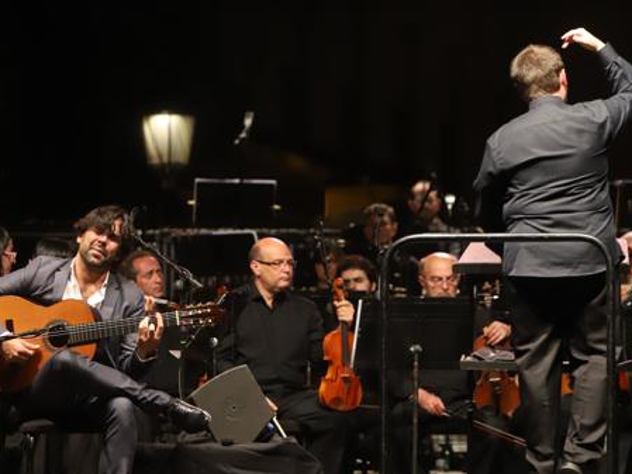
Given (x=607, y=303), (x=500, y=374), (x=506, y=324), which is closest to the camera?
(x=607, y=303)

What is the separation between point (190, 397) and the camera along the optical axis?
14.3m

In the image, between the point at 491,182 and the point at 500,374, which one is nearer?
the point at 491,182

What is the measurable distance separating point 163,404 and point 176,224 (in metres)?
11.2

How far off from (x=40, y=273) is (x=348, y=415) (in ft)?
8.14

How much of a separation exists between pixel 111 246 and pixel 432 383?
287 centimetres

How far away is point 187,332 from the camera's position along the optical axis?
1535cm

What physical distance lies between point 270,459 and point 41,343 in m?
1.38

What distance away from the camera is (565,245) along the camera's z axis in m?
10.7

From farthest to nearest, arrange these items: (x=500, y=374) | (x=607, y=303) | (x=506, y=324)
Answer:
1. (x=500, y=374)
2. (x=506, y=324)
3. (x=607, y=303)

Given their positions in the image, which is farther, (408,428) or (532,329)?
(408,428)

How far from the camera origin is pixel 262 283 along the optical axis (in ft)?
54.3

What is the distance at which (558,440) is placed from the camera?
11022 mm

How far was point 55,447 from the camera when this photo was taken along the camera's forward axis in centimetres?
1430

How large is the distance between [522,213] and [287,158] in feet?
58.9

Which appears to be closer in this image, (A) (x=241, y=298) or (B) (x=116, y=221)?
(B) (x=116, y=221)

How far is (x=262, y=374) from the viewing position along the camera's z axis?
52.7ft

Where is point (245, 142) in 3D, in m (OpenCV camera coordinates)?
(-0.70, -0.93, 26.82)

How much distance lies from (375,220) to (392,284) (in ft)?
3.47

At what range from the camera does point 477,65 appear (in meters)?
28.7

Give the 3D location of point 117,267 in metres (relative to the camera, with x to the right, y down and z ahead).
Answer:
(-1.43, 0.22, 19.53)

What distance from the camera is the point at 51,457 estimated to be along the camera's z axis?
14.3m

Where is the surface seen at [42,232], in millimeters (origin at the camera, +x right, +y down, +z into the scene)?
(-2001, -31, 19897)
